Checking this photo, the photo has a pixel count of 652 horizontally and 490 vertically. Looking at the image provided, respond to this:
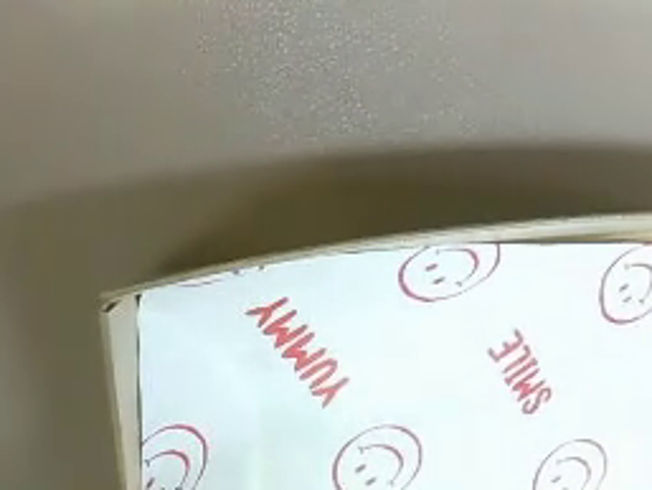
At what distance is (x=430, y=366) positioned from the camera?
0.15 metres

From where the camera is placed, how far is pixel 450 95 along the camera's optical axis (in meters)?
0.15

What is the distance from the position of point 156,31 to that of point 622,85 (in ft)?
0.28

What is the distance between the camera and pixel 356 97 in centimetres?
14.8

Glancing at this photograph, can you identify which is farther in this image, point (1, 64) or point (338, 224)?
point (338, 224)

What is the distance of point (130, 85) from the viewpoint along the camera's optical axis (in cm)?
13.7

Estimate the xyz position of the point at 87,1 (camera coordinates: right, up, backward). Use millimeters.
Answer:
(-35, 37, -131)

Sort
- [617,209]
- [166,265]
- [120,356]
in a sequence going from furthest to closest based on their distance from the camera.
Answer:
[617,209], [166,265], [120,356]

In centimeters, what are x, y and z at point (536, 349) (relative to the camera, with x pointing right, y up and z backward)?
(3.6, -1.7, -15.5)

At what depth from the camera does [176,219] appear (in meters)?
0.14

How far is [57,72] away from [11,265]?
0.103 feet

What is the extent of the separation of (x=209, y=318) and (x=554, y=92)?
73mm

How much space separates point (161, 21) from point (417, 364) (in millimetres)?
68

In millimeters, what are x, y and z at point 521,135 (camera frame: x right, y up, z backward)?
(34, 19, -158)

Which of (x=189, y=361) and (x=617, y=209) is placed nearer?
(x=189, y=361)

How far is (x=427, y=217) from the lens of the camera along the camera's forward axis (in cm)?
15.7

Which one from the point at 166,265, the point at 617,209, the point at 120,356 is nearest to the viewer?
the point at 120,356

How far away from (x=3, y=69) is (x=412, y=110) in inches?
2.58

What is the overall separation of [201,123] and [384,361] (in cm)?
4.8

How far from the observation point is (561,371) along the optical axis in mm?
158

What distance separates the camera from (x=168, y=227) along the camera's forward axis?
5.70 inches

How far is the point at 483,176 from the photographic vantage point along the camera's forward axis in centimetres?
15.8

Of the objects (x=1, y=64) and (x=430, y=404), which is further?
(x=430, y=404)
